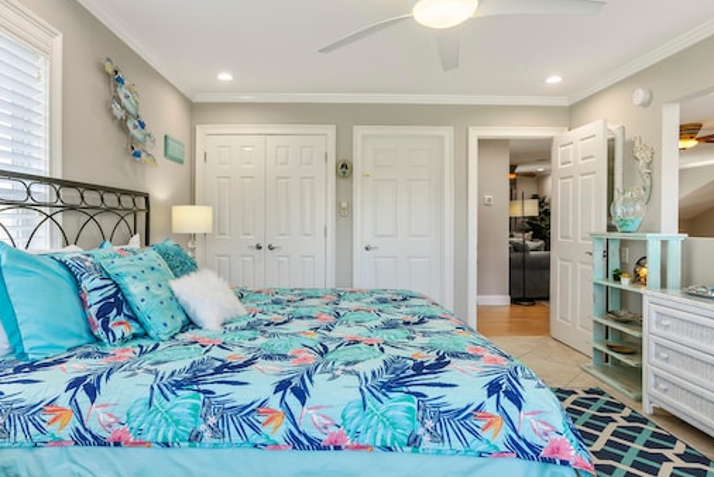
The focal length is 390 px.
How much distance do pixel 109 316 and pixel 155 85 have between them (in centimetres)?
231

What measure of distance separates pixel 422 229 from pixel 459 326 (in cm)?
230

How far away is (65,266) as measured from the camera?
1463 mm

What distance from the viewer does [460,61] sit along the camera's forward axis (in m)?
3.17

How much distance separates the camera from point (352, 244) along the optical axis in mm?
4047

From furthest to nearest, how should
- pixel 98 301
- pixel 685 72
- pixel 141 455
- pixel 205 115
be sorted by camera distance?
pixel 205 115
pixel 685 72
pixel 98 301
pixel 141 455

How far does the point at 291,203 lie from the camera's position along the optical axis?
157 inches

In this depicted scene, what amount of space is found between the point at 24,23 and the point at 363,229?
3020 mm

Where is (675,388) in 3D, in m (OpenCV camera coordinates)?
(1.85, 0.88, 2.48)

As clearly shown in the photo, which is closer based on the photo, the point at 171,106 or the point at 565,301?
the point at 171,106

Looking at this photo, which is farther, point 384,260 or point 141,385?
point 384,260

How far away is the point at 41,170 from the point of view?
1814 mm

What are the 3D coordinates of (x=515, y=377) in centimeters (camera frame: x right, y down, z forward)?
(51, 45, 134)

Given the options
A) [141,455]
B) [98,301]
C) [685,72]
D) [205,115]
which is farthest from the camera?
[205,115]

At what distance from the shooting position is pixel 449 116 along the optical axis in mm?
4099

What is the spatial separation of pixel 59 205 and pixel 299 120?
249 centimetres

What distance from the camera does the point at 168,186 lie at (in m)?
3.31

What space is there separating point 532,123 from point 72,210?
415cm

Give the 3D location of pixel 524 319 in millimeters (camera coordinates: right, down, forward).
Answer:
(2050, 1002, 5060)

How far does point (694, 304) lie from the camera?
2354 millimetres

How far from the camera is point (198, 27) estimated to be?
2.52 metres

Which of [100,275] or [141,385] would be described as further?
[100,275]

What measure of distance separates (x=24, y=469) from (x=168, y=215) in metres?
2.46
